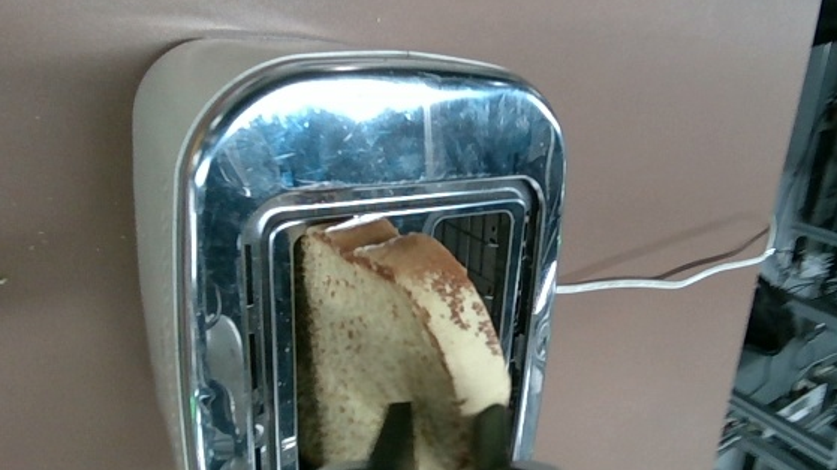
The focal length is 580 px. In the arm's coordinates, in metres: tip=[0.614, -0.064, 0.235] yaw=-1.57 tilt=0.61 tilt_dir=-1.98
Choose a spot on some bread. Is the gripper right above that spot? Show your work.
Bread: at (393, 342)
Spot straight below the gripper: (444, 434)
Offset right in the image ≈ -0.008 m
Offset up in the image ≈ 0.027 m
Image right, in the arm's axes = (cos(yaw), sin(yaw)) = (cos(-1.57), sin(-1.57)) = (0.001, -1.000)
Image up, in the arm's axes = (-sin(yaw), cos(yaw)) = (1.000, 0.001)
Move = offset right × image right + offset up × image up = -0.008 × (0.001, -1.000) + 0.027 × (1.000, 0.001) = (0.027, 0.008) m
New position = tip + move = (0.614, -0.064) + (0.027, 0.008) = (0.641, -0.056) m
Length of the move = √(0.027² + 0.008²) = 0.028 m
Lined up (within 0.02 m)? 0.028 ≥ 0.02, so no
